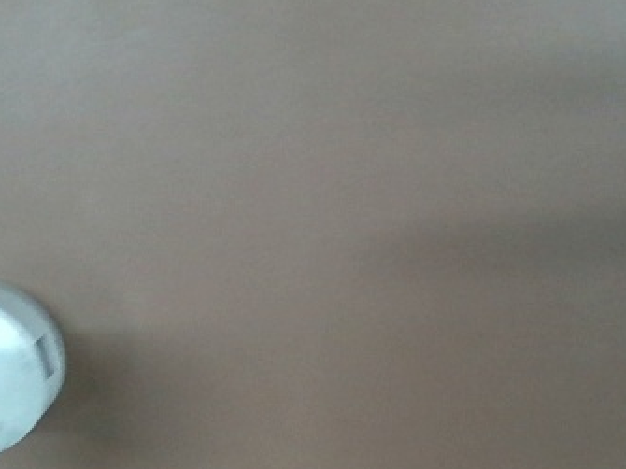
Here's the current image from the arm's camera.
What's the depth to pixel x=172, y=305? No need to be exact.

500 mm

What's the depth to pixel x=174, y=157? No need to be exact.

476 mm

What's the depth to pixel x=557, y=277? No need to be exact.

491 mm

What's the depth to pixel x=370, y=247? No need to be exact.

488 mm

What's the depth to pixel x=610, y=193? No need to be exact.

477 mm

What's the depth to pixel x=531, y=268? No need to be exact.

490 mm

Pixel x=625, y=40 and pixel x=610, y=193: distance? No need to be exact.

96 mm

